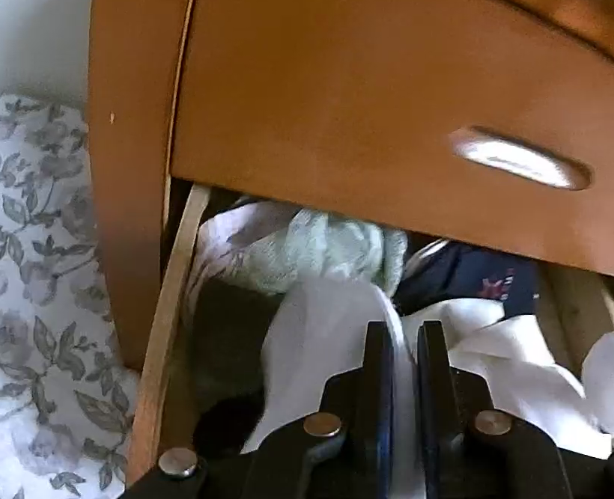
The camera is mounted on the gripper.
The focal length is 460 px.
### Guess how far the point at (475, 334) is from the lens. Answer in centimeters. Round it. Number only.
30

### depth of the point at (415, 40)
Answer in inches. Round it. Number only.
7

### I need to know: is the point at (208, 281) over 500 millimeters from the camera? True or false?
False

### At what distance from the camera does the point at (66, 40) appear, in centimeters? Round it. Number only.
55

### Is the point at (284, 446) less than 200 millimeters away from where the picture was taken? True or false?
True

